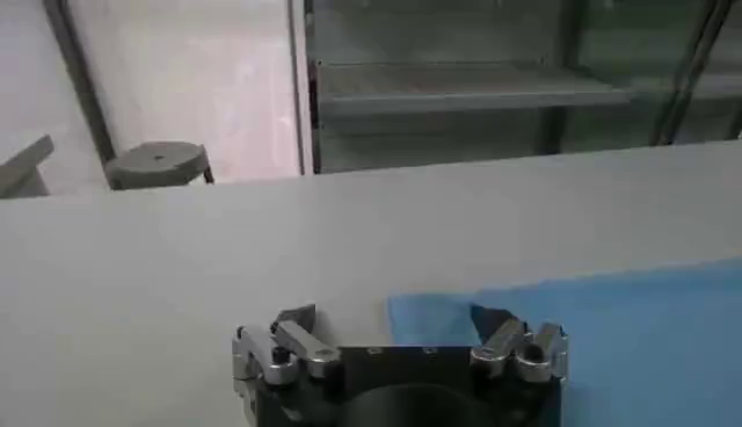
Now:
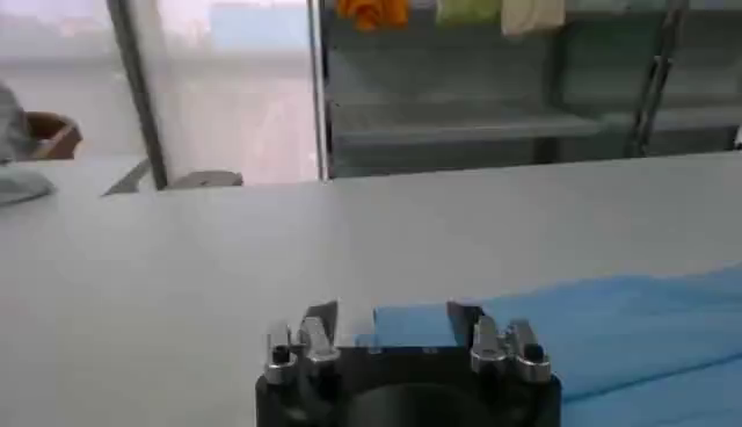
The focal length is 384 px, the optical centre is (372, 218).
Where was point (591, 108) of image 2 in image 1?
[615, 72]
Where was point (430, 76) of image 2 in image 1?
[430, 30]
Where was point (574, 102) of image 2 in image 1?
[591, 66]
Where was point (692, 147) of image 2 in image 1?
[707, 118]
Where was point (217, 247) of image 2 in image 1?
[130, 326]
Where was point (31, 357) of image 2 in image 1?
out of view
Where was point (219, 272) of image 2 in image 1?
[125, 400]
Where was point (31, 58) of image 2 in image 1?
out of view
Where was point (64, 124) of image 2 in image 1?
out of view
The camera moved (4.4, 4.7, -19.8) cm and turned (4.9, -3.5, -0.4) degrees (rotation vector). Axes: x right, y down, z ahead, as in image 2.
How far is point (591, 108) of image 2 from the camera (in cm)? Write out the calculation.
Match in image 1: (615, 72)
Lens distortion: small
Corrected for the turn = (615, 72) rotated by (-4.9, 3.5, 0.4) degrees = (642, 105)
Disparity in x = 642 − 591 = 51 px
Pixels from centre = 642 − 372 = 270 px
Depth = (focal length × move right − pixels from centre × move ahead) / disparity = (384 × 4.4 − 270 × (-19.8)) / 51 = (1689.6 − (-5346)) / 51 = 7035.6 / 51 = 138.0 cm
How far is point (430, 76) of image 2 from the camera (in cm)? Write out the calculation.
Match in image 1: (430, 30)
Lens distortion: small
Corrected for the turn = (430, 30) rotated by (-4.9, 3.5, 0.4) degrees = (453, 68)
Disparity in x = 453 − 430 = 23 px
Pixels from centre = 453 − 372 = 81 px
Depth = (focal length × move right − pixels from centre × move ahead) / disparity = (384 × 4.4 − 81 × (-19.8)) / 23 = (1689.6 − (-1603.8)) / 23 = 3293.4 / 23 = 143.2 cm
